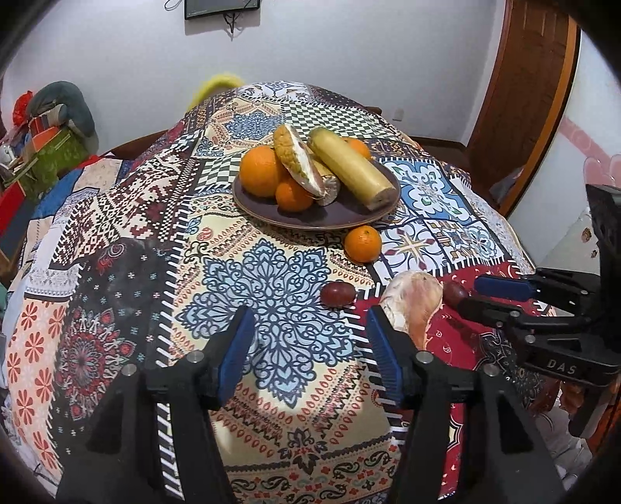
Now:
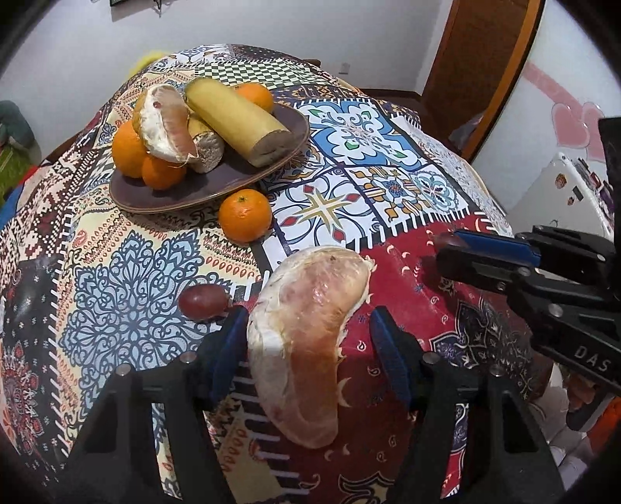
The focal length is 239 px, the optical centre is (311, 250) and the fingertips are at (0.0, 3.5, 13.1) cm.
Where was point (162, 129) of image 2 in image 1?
[309, 167]
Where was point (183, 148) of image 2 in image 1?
[321, 185]
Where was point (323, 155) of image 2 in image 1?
[407, 207]
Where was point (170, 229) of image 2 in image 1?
[300, 244]
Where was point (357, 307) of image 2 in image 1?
[435, 311]
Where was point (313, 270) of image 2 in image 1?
[415, 283]
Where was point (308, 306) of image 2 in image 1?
[413, 303]
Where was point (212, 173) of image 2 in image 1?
[328, 207]
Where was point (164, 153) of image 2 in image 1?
[313, 187]
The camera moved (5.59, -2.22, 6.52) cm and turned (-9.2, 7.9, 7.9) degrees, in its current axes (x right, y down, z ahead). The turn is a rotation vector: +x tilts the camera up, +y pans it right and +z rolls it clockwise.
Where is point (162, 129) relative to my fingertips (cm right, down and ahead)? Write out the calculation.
In image 1: (309, 167)
Lens distortion: too large to triangulate
Estimated depth ≈ 11.8 cm
Right of the camera ≈ -9.7 cm
Down from the camera ≈ -7.9 cm
From the fingertips = (right, down, depth) − fingertips = (-9.7, -7.9, 11.8) − (0.0, 3.5, 13.1) = (-9.7, -11.4, -1.3) cm
Between the fingers? no
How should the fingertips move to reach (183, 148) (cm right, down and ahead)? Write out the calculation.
In image 1: (321, 185)
Lens distortion: too large to triangulate
Estimated depth ≈ 13.3 cm
Right of the camera ≈ -8.5 cm
Down from the camera ≈ -6.8 cm
From the fingertips = (right, down, depth) − fingertips = (-8.5, -6.8, 13.3) − (0.0, 3.5, 13.1) = (-8.5, -10.3, 0.2) cm
Between the fingers? no
